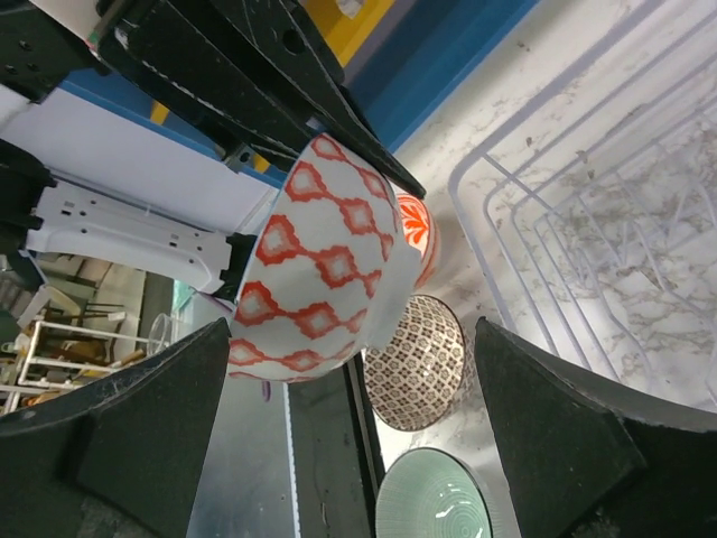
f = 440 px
From where the picture was taken, the point at <207, 182> is about 83.4 centimetres away.
The depth at the point at <227, 517> is 63.4 centimetres.
In this image, the depth of the point at <275, 62> is roughly 16.3 centimetres.
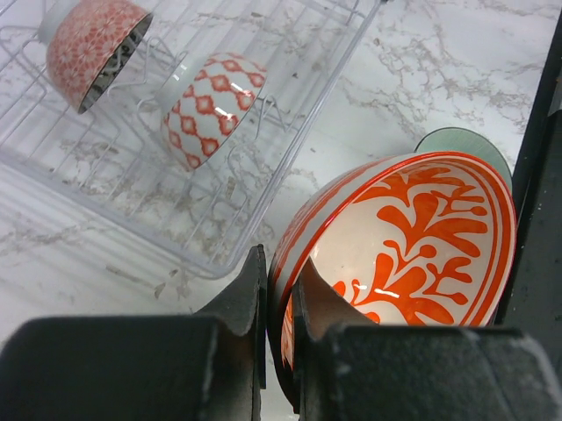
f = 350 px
From where the picture was taken, the point at <479, 302> is about 16.0 centimetres away.
The depth at the point at <278, 45> is 43.4 centimetres.
In this image, the depth of the point at <60, 246> is roughly 33.8 centimetres.
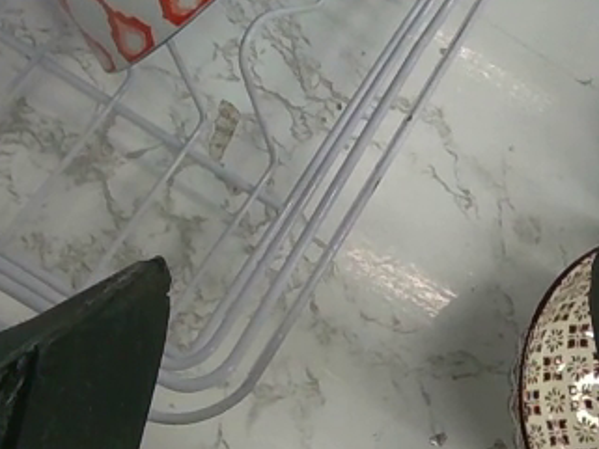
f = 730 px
From where the picture was taken, the point at <377, 414> is about 28.2 centimetres away.
The depth at the point at <250, 198> is 29.0 centimetres.
In this image, the depth of the point at <390, 21> is roughly 31.9 centimetres.
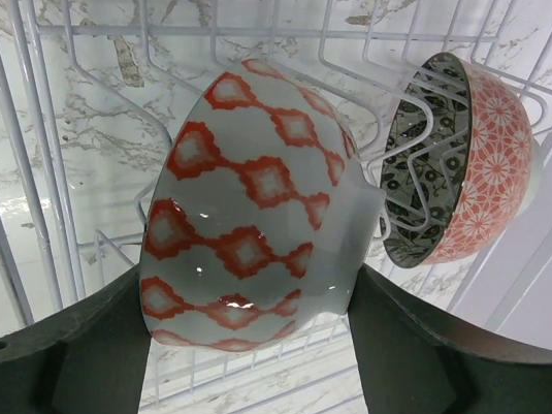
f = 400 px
From where the picture was taken, the point at <92, 254> is about 24.6 centimetres away.
The depth at the point at <233, 408> is 45.5 centimetres.
In this image, the depth of the point at <394, 126> is roughly 27.8 centimetres.
